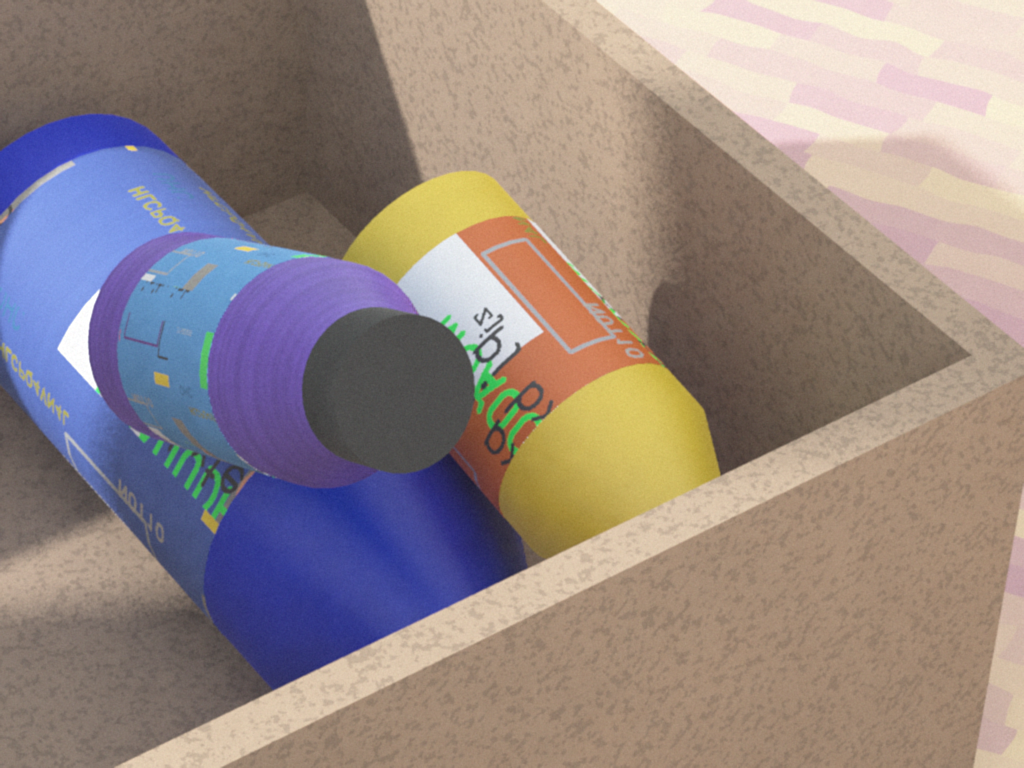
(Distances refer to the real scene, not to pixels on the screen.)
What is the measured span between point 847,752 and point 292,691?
156 mm

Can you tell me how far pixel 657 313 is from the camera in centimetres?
75.9

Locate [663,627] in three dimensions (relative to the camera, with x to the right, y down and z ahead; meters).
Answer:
(0.028, 0.045, 0.635)

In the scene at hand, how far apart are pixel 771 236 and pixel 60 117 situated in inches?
7.85

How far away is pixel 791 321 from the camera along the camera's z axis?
0.71m

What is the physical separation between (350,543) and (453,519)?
0.02 meters

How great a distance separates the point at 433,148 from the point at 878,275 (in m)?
0.17

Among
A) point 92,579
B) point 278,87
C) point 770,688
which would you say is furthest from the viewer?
point 278,87

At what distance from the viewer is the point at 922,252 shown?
879 mm

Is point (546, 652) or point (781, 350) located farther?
point (781, 350)

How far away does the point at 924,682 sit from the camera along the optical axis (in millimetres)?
705

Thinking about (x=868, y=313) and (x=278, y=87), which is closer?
(x=868, y=313)

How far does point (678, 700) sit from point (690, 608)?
0.080 ft

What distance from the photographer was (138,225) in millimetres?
765

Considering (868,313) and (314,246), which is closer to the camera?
(868,313)

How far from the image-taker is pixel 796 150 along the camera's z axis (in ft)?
2.98

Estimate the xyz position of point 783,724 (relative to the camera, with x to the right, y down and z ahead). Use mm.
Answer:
(54, 68, 681)

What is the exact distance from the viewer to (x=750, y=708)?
670mm

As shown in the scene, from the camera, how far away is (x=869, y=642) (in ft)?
2.24

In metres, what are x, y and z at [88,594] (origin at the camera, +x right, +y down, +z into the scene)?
(-0.096, 0.048, 0.772)

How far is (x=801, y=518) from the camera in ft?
2.11

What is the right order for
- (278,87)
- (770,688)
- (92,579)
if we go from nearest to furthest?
(770,688), (92,579), (278,87)

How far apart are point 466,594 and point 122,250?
0.12m
